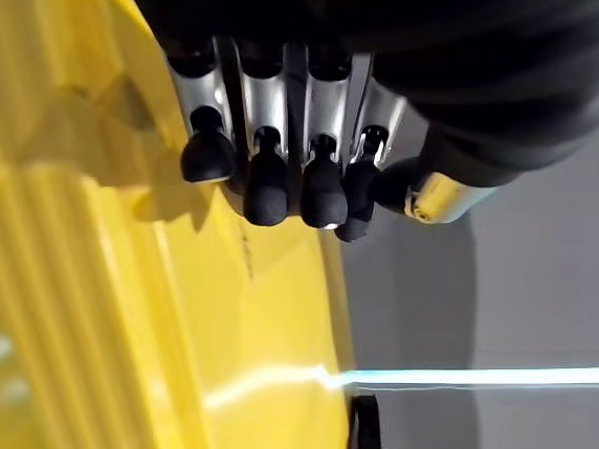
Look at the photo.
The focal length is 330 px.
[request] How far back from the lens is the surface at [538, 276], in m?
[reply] 0.656 metres
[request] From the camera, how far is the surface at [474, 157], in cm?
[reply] 8.0 centimetres
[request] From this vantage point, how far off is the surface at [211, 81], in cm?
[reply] 9.1 centimetres
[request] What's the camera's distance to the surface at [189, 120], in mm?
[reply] 98 millimetres
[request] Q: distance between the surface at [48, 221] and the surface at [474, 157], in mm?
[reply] 115 millimetres
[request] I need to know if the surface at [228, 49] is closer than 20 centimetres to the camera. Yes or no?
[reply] yes
